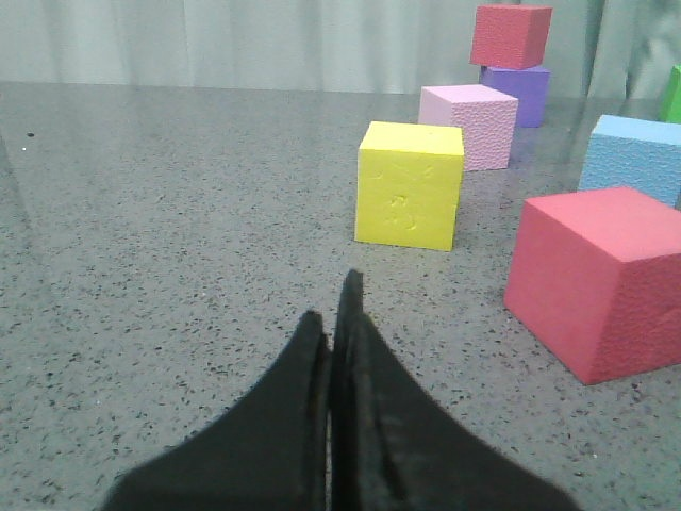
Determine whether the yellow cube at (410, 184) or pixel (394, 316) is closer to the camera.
pixel (394, 316)
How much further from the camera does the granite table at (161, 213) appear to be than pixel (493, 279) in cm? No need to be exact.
7
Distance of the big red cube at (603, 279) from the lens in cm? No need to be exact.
20
